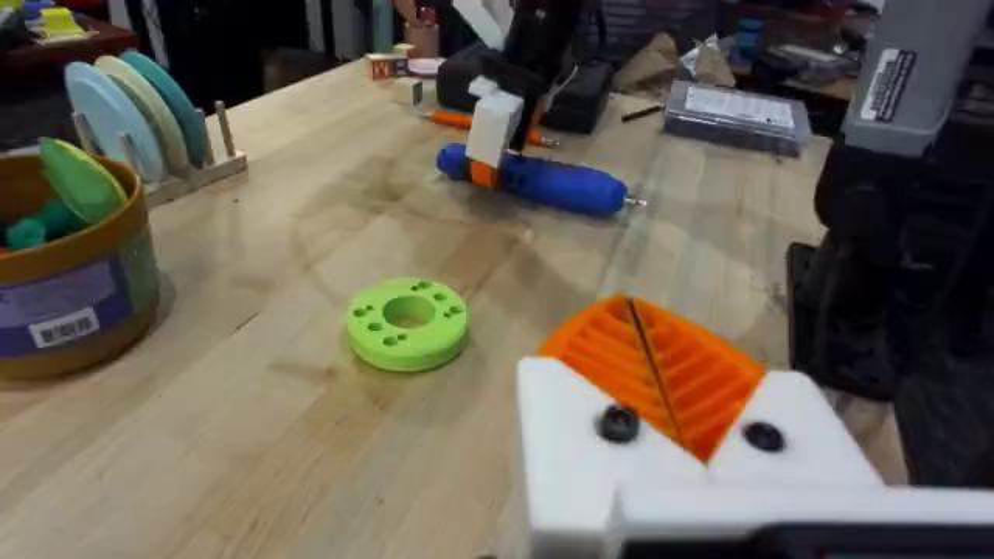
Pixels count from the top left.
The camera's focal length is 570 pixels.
Input: What's the minimum gripper opening that fits around the green disc at pixel 409,312 (centimeters)? Return JSON.
Output: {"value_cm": 8.4}
Input: closer to camera: the green disc at pixel 409,312 or the bucket? Return JSON.
Output: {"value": "bucket"}
